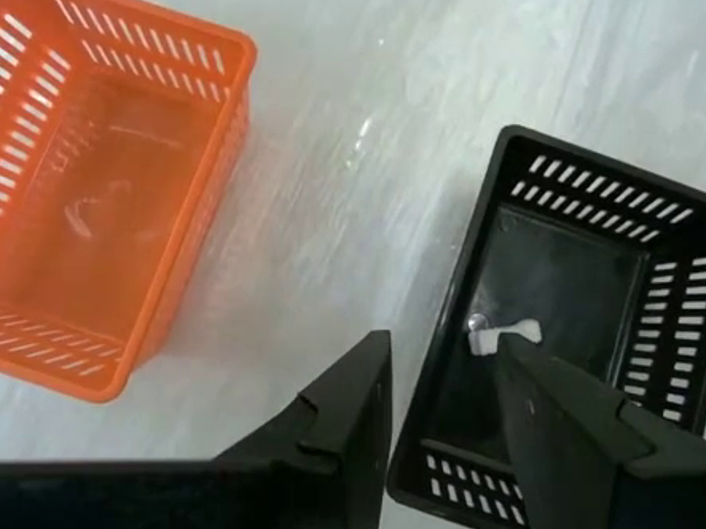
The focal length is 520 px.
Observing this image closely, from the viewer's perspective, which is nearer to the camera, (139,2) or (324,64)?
(139,2)

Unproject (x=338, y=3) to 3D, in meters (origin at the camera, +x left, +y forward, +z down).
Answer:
(0.007, 0.272, -0.137)

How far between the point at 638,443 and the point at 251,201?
0.726 feet

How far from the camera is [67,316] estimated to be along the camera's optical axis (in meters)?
0.245

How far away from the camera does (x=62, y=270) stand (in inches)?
9.78

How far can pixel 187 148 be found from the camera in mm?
255

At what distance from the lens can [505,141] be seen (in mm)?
201

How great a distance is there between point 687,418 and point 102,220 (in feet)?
0.876

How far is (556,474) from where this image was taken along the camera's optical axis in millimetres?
73

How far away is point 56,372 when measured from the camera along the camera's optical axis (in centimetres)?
19.2

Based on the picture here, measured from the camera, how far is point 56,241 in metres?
0.250

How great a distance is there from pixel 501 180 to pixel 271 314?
123 millimetres

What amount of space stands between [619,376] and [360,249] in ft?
0.451

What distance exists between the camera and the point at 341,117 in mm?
263

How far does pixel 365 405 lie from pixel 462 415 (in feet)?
0.577

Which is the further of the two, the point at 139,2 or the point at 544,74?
the point at 544,74

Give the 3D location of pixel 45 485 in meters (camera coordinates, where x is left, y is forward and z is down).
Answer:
(0.021, 0.037, 0.015)

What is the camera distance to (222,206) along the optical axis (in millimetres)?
257

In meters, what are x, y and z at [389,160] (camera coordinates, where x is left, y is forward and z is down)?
(-0.019, 0.259, -0.052)

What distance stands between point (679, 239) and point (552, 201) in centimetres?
6.0
